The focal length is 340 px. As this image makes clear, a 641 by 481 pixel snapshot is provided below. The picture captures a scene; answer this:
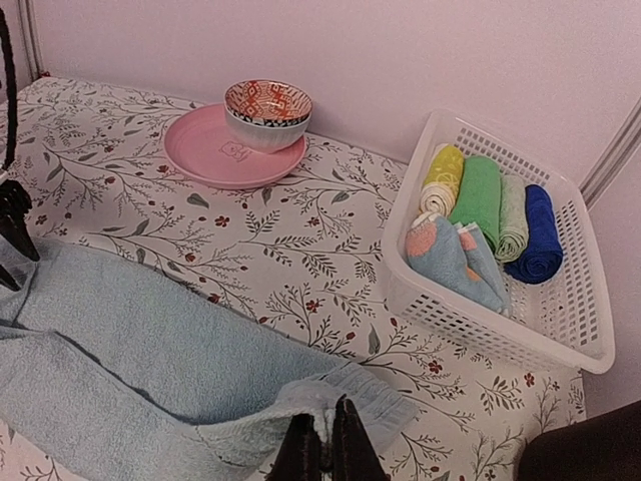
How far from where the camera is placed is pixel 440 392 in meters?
0.295

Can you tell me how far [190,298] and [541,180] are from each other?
517mm

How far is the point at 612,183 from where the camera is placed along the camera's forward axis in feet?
1.435

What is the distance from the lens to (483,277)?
0.349m

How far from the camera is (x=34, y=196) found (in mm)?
336

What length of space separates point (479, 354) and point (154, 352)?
1.068 feet

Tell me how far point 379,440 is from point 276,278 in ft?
0.609

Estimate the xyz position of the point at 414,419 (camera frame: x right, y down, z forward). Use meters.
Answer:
(0.083, 0.164, 0.273)

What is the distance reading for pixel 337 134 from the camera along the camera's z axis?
55.2 centimetres

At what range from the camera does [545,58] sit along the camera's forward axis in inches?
14.51

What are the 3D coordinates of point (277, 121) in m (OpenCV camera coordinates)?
(-0.054, -0.141, 0.395)

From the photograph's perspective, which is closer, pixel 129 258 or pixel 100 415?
pixel 100 415

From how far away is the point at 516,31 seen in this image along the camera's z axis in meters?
0.357

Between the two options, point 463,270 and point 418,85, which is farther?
point 418,85

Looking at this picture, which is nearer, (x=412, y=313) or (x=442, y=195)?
(x=412, y=313)

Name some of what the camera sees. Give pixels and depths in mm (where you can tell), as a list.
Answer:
- yellow roll [443,178]: 406 mm
- white basket [471,321]
- dark blue roll [541,235]: 376 mm
- folded blue cloth [451,259]: 324 mm
- pale green roll [513,215]: 391 mm

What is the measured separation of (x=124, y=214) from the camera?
0.353 m

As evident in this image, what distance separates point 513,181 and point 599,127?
19.8 centimetres
